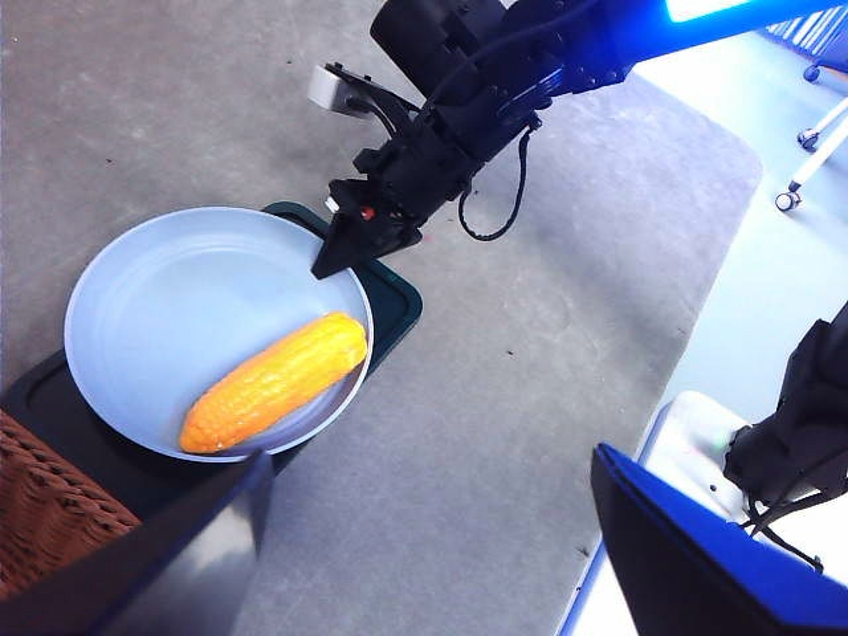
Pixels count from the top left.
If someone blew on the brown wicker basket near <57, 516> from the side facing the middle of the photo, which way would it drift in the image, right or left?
Left

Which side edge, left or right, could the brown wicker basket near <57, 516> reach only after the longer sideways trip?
Right

